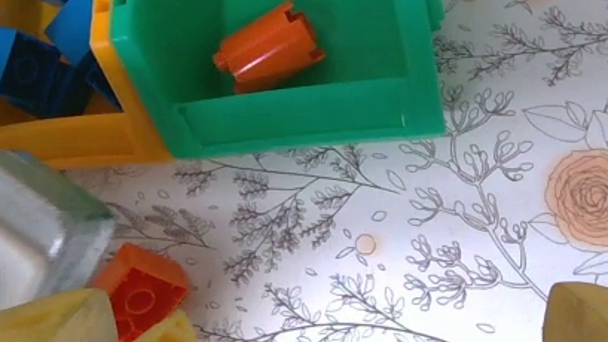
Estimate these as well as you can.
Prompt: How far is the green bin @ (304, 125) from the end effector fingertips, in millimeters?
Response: Approximately 145 millimeters.

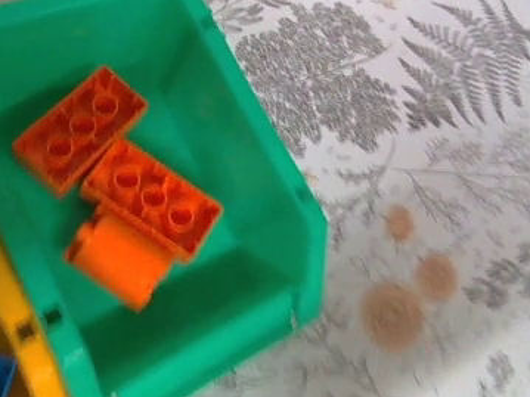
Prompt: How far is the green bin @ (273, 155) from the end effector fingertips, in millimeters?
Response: Approximately 161 millimeters.

